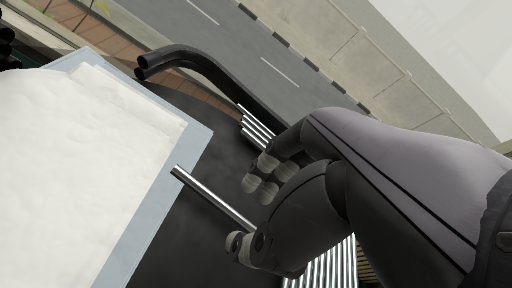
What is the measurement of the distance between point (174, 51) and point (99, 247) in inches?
9.87

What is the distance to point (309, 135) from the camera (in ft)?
0.350

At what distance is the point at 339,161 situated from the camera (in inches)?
3.11

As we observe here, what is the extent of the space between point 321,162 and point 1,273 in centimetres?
21.6

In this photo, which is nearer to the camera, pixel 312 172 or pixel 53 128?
pixel 312 172

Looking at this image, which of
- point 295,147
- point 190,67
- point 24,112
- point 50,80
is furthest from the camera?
point 190,67

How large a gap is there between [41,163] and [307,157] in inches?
8.64

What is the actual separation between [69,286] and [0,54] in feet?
0.689

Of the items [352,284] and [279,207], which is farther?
[352,284]

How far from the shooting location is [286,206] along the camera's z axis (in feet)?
0.268

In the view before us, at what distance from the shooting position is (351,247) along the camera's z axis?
335 mm

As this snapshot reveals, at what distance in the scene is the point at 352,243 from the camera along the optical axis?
1.130ft

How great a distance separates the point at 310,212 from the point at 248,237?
0.055 meters

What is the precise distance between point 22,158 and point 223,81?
0.830ft

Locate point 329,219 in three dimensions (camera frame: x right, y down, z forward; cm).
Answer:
(2.5, 2.5, 7.3)

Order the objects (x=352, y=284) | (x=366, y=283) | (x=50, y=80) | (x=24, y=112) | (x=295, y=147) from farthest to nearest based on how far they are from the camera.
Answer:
(x=366, y=283), (x=352, y=284), (x=50, y=80), (x=24, y=112), (x=295, y=147)

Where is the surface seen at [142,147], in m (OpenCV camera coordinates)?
(-0.124, 0.004, 0.236)

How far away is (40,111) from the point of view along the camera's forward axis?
198mm

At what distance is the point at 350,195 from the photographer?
0.209ft

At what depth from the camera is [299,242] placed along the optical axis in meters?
0.080

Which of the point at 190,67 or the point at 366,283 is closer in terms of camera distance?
the point at 190,67

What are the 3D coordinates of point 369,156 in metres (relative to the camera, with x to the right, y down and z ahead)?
(0.033, 0.004, 0.064)

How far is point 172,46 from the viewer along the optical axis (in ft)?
1.013
